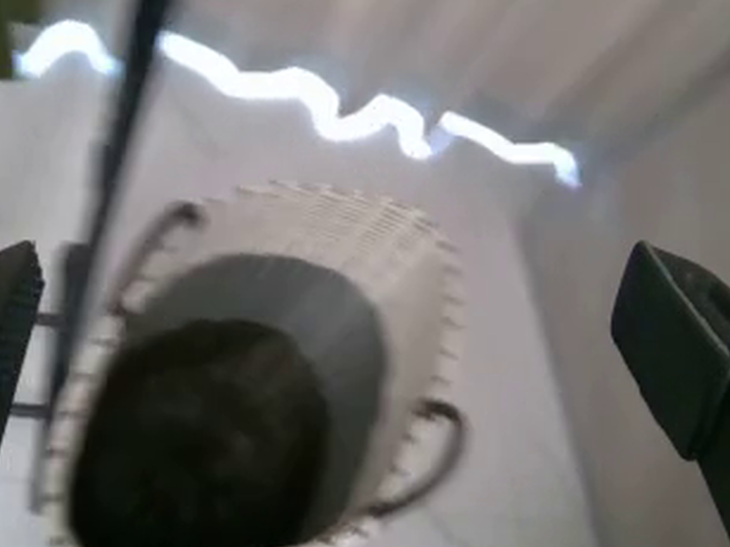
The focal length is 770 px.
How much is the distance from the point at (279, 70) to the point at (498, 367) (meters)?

roughly 0.73 metres

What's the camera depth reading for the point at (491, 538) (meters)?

roughly 1.26 metres

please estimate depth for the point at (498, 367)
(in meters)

roughly 1.44 metres

